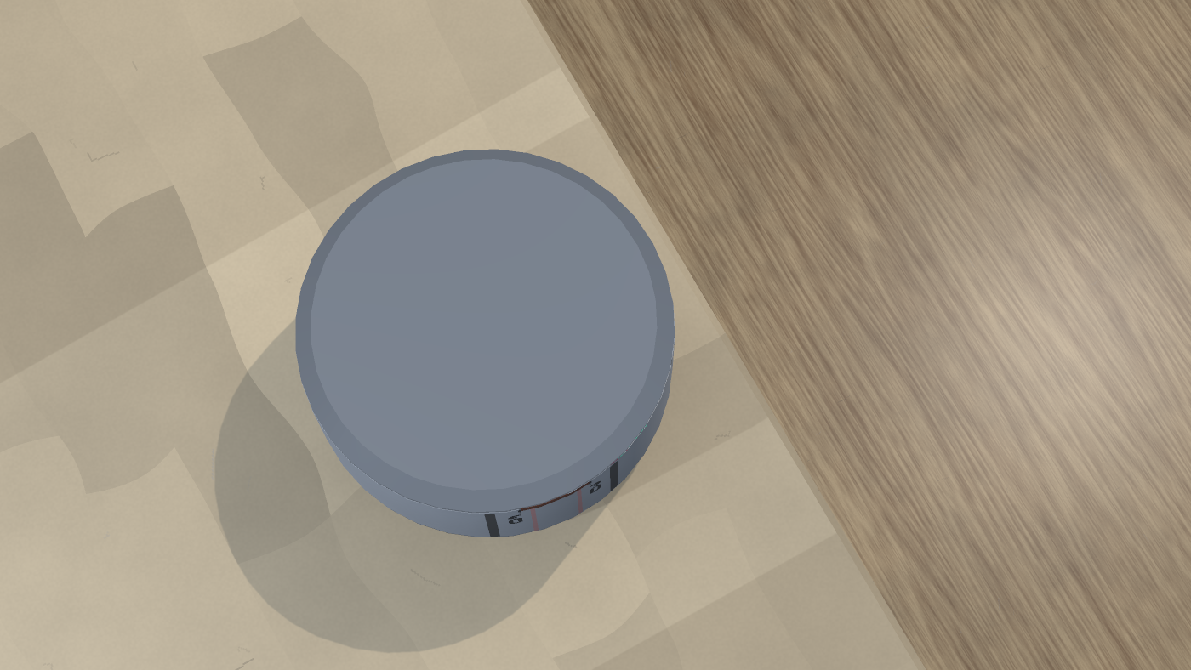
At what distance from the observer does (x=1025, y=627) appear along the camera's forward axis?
1352 millimetres

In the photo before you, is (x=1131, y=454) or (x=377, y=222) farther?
(x=1131, y=454)

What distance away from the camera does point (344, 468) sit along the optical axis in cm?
52.2

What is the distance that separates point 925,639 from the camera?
1.351 m

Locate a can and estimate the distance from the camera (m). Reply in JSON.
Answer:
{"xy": [487, 342], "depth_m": 0.499}

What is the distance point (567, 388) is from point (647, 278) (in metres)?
0.031

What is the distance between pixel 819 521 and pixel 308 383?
0.122 m

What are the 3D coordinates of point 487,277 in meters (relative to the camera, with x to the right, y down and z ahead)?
(-0.024, -0.013, 0.503)

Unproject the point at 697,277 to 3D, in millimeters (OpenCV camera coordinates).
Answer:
(64, -36, 1419)

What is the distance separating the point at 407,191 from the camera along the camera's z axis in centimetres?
50.9

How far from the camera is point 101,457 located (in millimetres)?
528

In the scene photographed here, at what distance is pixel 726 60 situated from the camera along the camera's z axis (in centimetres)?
146.1

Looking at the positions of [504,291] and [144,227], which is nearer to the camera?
[504,291]

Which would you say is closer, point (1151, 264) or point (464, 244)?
point (464, 244)

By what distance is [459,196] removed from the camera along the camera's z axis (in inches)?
20.03

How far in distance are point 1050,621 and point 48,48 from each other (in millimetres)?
925

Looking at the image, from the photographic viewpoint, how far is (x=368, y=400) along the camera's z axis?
495mm

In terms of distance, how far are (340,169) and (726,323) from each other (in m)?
0.874
